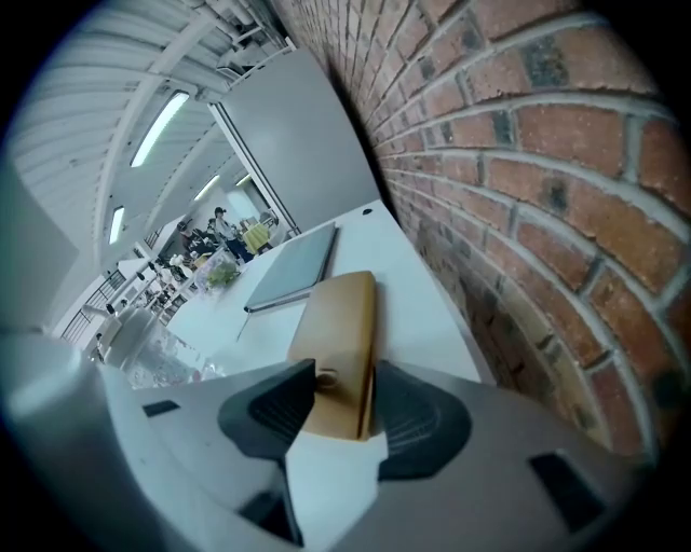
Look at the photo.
(1) So how far away from us is the surface at (402, 345) in this picture? (Unit: inches) No need to be exact. Leave out the unit.
Solution: 5
(2) how far away is the calculator seen at (339, 334) from the camera in this shot
(Unit: inches) No need to be exact. Leave out the unit.
Solution: 5
(3) What is the distance between the surface at (353, 285) and the surface at (280, 311), measured point to point? (Unit: inches) No need to be exact. Leave out the unit.
Solution: 5
(4) I want to know how far the surface at (252, 388) is from the calculator seen at (339, 334). (Unit: inches) No need to be exact. Leave out the unit.
Solution: 3
(5) How far from the camera would you say the surface at (353, 285) is? (Unit: inches) No need to be exact. Leave out the unit.
Solution: 6
(6) What's the distance from my viewpoint to the surface at (280, 311)? (Unit: inches) No need to be exact. Leave out the unit.
Solution: 9
(7) Depth to the surface at (338, 389), please. (Unit: inches) No need to be exact. Leave out the unit.
Solution: 4
(8) How far from the camera would you say the surface at (251, 304) is? (Unit: inches) No need to be exact. Leave out the unit.
Solution: 10
